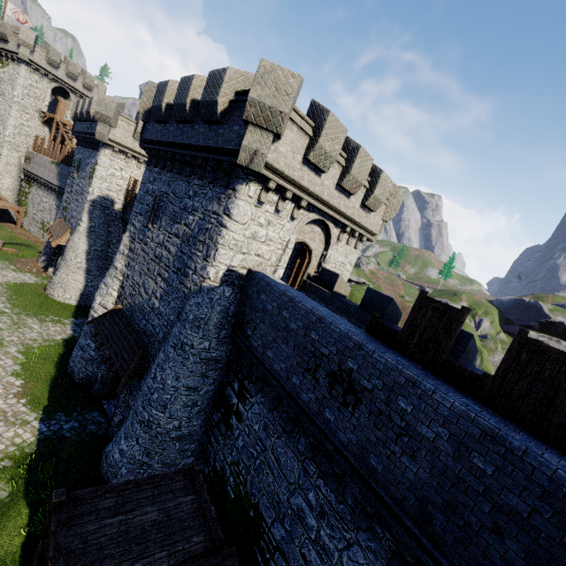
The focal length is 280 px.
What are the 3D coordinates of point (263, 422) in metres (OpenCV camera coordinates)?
(-0.67, 4.88, 9.92)

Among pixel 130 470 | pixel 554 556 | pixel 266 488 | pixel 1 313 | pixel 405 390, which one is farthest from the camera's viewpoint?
pixel 1 313

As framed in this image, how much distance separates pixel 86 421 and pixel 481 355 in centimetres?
5430

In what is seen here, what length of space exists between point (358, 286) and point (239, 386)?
4984cm

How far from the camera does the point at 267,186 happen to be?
10.5 meters

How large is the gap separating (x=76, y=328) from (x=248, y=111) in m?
21.2

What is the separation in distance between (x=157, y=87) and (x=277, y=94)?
28.8ft

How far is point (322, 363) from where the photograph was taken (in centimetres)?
785

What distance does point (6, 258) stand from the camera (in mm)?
28453

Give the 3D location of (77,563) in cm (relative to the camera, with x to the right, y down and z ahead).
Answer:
(-475, 649, 654)

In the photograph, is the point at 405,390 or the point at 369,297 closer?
the point at 405,390

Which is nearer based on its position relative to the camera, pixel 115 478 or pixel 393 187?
pixel 115 478

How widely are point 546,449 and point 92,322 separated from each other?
736 inches

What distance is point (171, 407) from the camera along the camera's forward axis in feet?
35.6

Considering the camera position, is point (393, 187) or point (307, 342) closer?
point (307, 342)

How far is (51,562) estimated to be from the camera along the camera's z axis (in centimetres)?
636

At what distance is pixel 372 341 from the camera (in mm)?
7328

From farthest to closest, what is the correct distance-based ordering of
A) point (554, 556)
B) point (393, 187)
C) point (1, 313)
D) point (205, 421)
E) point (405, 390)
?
point (1, 313), point (393, 187), point (205, 421), point (405, 390), point (554, 556)

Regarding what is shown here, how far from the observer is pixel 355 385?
22.7 feet

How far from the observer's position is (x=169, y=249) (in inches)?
518

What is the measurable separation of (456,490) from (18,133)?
54.2m

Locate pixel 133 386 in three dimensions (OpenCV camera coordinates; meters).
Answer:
(-7.23, 5.01, 13.66)

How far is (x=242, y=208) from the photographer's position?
10.5m
